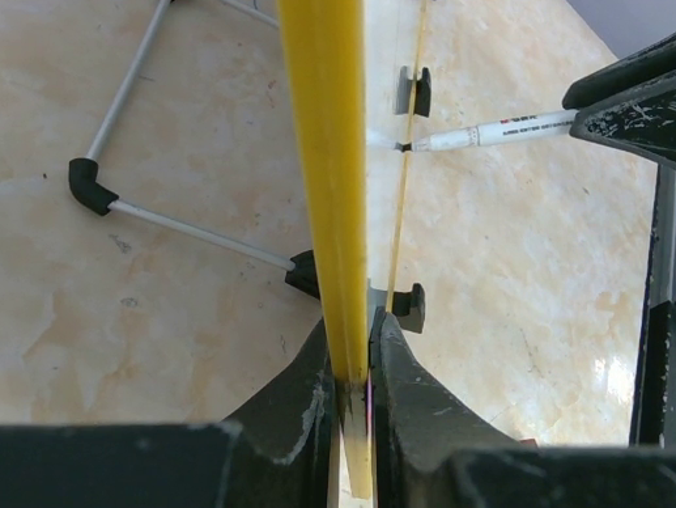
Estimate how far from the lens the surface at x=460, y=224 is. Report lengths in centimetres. 36.2 cm from the camera.
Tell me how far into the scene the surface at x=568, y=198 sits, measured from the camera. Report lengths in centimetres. 45.3 cm from the camera.
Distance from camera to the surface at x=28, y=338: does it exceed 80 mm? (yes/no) Yes.
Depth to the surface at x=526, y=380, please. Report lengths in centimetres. Looks like 33.4 cm.
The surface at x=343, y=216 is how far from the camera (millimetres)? About 72 mm.
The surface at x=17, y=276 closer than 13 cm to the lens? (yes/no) No.
